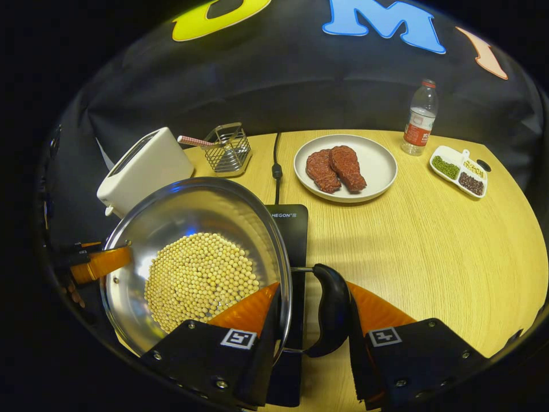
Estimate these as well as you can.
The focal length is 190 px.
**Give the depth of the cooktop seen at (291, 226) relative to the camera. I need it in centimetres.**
23.4cm.

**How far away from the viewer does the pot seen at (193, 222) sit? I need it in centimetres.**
25.5cm.

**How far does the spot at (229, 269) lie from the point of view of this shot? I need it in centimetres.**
21.0cm.

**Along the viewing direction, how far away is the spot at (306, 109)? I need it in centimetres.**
43.3cm.

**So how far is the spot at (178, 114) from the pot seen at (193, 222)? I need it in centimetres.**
40.9cm.

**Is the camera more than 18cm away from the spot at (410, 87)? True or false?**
True.

